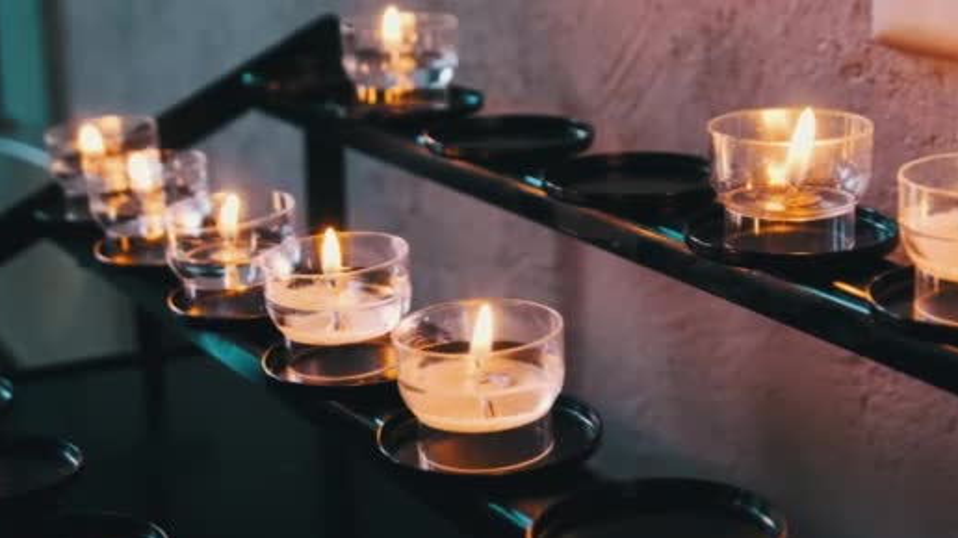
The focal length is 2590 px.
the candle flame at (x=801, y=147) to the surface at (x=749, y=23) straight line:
196 millimeters.
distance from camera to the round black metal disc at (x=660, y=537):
814 millimeters.
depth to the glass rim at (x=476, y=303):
907 millimeters.
